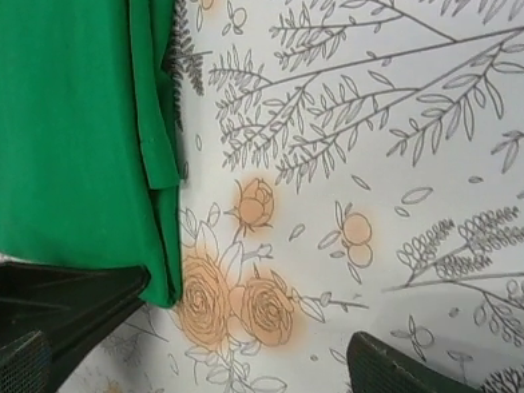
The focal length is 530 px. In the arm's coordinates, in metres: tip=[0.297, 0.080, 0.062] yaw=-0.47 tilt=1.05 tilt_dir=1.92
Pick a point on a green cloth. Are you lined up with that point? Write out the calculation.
Green cloth: at (63, 28)
Where the gripper would land if lowered straight down: (311, 311)
Offset right in the image ~ -0.132 m
Offset up in the image ~ 0.108 m
Image right, in the arm's axes = (cos(yaw), sin(yaw)) = (cos(-0.47), sin(-0.47)) = (0.892, -0.453)
Image up, in the arm's axes = (-sin(yaw), cos(yaw)) = (0.453, 0.892)
Move = offset right * image right + offset up * image up = -0.132 * (0.892, -0.453) + 0.108 * (0.453, 0.892) = (-0.069, 0.156) m
Target = tip + move = (0.297, 0.080) + (-0.069, 0.156) = (0.228, 0.236) m
Length of the move = sqrt((-0.069)**2 + 0.156**2) = 0.171 m
Lined up (within 0.02 m)? 0.171 >= 0.02, so no
